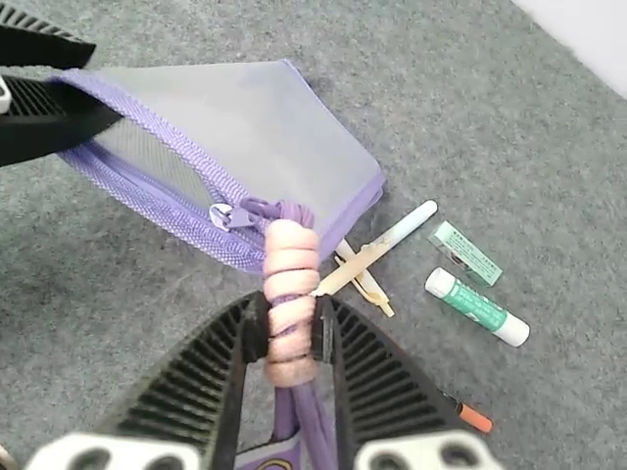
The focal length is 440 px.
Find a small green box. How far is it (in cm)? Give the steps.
Pixel: (466, 254)
Edge pixels: (436, 229), (495, 281)
Size in pixels = sqrt((495 - 436)^2 + (281 - 229)^2) = 79 px
Actual size: about 6.0 cm
Depth = focal length * actual size / size in pixels = 440 * 6.0 / 79 = 33.4 cm
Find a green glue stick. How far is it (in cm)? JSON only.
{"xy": [478, 307], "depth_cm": 32.3}
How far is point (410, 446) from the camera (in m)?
0.074
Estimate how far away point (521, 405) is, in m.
0.328
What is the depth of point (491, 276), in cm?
33.6
